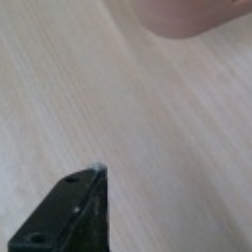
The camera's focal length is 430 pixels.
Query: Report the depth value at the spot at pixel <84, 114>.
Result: 18.3 centimetres
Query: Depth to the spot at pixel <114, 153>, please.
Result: 17.5 centimetres
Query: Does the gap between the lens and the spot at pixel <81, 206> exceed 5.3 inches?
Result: no
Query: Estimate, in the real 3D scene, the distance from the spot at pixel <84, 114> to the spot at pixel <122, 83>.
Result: 2.1 centimetres
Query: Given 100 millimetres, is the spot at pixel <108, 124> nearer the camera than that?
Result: no
